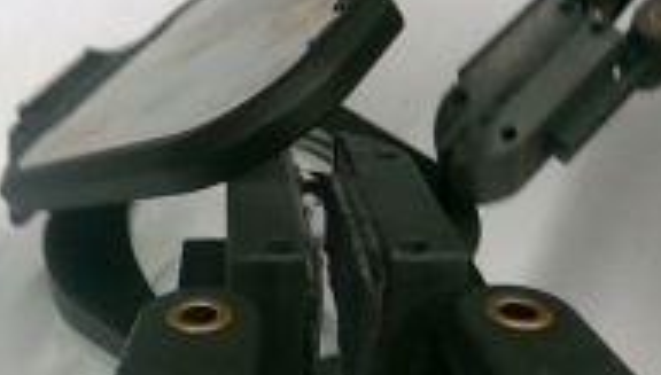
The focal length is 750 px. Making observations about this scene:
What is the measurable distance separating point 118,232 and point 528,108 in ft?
0.398

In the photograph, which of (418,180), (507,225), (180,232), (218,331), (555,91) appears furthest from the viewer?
(507,225)

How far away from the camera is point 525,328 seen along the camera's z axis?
0.242 feet

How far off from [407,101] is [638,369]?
12.4cm

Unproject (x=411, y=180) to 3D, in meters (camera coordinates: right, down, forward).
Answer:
(0.010, -0.001, 0.101)

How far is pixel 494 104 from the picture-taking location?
0.147 meters

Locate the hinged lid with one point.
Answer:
(242, 56)

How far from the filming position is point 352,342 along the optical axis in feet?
0.293

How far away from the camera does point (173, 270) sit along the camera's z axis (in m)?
0.226

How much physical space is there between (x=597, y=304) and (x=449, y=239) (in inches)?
7.60

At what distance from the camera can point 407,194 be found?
3.81 inches

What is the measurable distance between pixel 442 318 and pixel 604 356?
0.016m

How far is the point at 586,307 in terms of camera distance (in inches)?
10.13

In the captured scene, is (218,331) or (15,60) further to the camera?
(15,60)

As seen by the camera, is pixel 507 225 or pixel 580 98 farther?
pixel 507 225

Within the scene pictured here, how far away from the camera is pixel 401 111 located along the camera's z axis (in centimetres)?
29.1

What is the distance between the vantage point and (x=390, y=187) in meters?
0.098

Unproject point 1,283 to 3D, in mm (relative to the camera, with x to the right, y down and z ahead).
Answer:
(-96, 28, 209)
